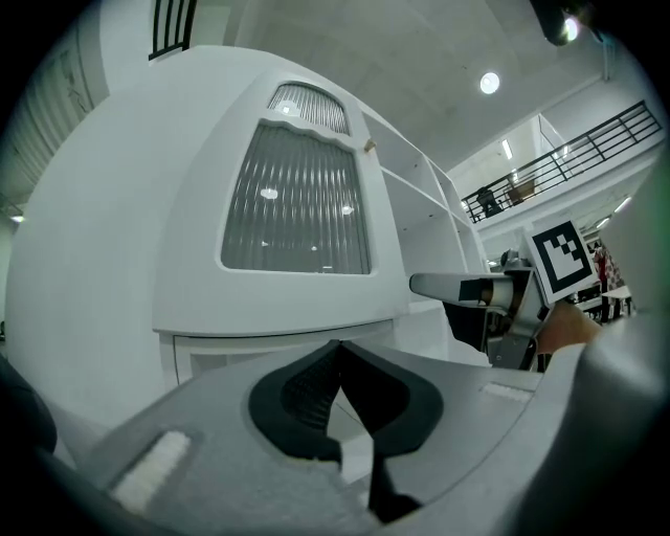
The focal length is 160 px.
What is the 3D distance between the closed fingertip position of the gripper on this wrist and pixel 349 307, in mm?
68

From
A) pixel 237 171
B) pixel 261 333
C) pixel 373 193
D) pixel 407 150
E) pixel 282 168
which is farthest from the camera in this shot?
pixel 407 150

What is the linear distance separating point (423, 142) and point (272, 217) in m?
5.340

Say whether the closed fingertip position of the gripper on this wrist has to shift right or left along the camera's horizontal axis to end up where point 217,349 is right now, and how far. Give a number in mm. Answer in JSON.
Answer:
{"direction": "left", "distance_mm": 117}

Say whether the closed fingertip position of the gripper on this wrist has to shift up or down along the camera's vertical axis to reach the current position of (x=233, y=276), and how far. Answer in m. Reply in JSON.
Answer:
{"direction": "up", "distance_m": 0.043}

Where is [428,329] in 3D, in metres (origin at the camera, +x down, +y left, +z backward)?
(0.291, -0.418, -0.629)

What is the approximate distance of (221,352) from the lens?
11.6cm

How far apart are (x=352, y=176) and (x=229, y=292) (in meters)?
0.248

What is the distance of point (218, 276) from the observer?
12.3 cm

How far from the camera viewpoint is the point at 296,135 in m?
0.219

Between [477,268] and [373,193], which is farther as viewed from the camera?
[477,268]

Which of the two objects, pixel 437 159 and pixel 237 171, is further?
pixel 437 159

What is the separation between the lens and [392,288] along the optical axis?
215 millimetres

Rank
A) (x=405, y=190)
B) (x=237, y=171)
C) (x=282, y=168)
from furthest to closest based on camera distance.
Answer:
(x=405, y=190), (x=282, y=168), (x=237, y=171)

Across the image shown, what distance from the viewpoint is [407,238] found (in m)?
0.649

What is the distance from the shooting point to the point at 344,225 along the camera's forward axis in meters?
0.216

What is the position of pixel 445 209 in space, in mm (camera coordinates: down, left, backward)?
(-200, -393, -487)

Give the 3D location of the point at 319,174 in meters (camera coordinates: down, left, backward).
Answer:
(-0.139, 0.025, -0.220)

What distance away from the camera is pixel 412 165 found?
0.621 meters

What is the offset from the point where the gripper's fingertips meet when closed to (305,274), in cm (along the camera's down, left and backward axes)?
(-4.3, 4.1, -5.3)

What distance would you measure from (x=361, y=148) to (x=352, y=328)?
0.333 meters

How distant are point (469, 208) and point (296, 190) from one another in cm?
544.0

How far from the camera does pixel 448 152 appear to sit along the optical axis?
3500 mm

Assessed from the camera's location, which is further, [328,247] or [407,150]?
[407,150]

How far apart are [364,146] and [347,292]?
0.309 meters

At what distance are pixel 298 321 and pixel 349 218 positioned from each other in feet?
0.508

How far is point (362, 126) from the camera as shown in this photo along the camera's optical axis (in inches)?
12.54
